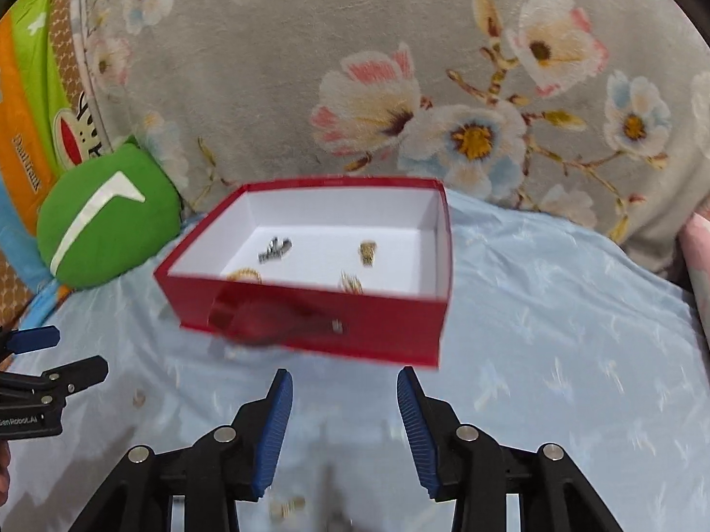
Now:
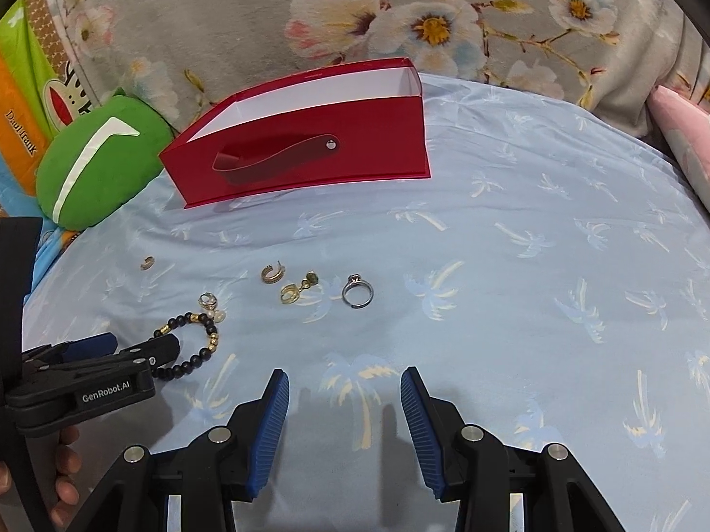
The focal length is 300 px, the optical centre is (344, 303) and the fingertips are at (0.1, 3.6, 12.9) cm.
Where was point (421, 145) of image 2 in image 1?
[435, 342]
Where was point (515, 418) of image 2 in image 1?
out of view
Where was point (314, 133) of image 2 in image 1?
[320, 312]
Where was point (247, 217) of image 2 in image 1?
[240, 380]
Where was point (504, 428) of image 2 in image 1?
out of view
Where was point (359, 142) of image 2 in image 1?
[369, 328]
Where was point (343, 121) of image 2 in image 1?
[353, 308]
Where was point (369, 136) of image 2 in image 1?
[381, 328]
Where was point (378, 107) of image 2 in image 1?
[393, 304]
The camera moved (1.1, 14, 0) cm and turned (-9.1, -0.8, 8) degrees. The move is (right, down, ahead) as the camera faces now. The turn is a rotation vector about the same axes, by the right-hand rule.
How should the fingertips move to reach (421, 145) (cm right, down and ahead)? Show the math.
Same point in image 1: (435, 342)
Lens distortion: too large to triangulate
Depth by eye ≈ 26.4 cm
Right of the camera ≈ 7.7 cm
Down from the camera ≈ -15.9 cm
From the fingertips = (right, down, depth) − fingertips = (7.7, -15.9, 26.4) − (0.1, 3.6, 12.9) = (7.6, -19.5, 13.5) cm
If I closed now, would that point be between the fingertips? no
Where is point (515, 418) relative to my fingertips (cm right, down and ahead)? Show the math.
Same point in image 1: out of view, so can't triangulate
Depth by eye ≈ 12.5 cm
Right of the camera ≈ 8.6 cm
Down from the camera ≈ 5.8 cm
From the fingertips = (right, down, depth) − fingertips = (8.6, 5.8, 12.5) − (0.1, 3.6, 12.9) = (8.5, 2.2, -0.4) cm
If I closed now, would that point be between the fingertips? no
